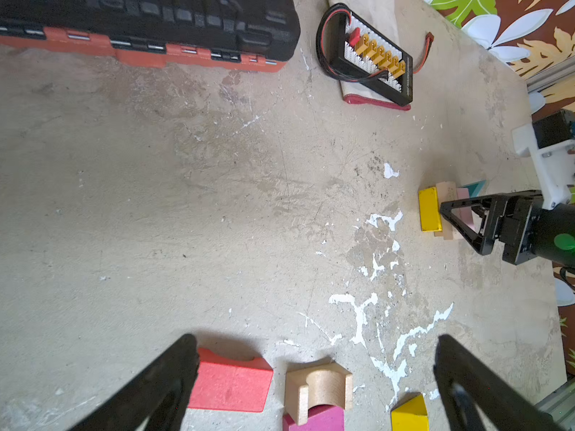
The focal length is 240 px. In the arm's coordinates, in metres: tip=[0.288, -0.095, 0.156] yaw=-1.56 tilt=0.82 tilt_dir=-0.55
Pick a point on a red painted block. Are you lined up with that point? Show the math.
Red painted block: at (230, 385)
Where the gripper would land if lowered straight down: (233, 303)
Gap right in the picture ≈ -0.005 m
Gap up in the picture ≈ -0.052 m
Picture right, in the arm's axes = (cos(yaw), sin(yaw)) = (cos(-1.56), sin(-1.56)) = (0.011, -1.000)
Picture up, in the arm's axes = (-sin(yaw), cos(yaw)) = (1.000, 0.011)
Move = gap right × picture right + gap up × picture up = -0.005 × (0.011, -1.000) + (-0.052) × (1.000, 0.011) = (-0.052, 0.004) m
Target = tip + move = (0.288, -0.095) + (-0.052, 0.004) = (0.236, -0.091) m
Distance to move = √((-0.052)² + 0.004²) = 0.052 m
Lined up (within 0.02 m)? 0.052 ≥ 0.02, so no
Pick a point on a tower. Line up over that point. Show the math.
Tower: at (429, 209)
Where the gripper would land if lowered straight down: (233, 303)
Gap right in the picture ≈ 0.263 m
Gap up in the picture ≈ 0.105 m
Picture right, in the arm's axes = (cos(yaw), sin(yaw)) = (cos(-1.56), sin(-1.56)) = (0.011, -1.000)
Picture up, in the arm's axes = (-sin(yaw), cos(yaw)) = (1.000, 0.011)
Move = gap right × picture right + gap up × picture up = 0.263 × (0.011, -1.000) + 0.105 × (1.000, 0.011) = (0.108, -0.262) m
Target = tip + move = (0.288, -0.095) + (0.108, -0.262) = (0.396, -0.357) m
Distance to move = √(0.108² + (-0.262)²) = 0.283 m
Lined up before the move (within 0.02 m)? 0.283 ≥ 0.02, so no
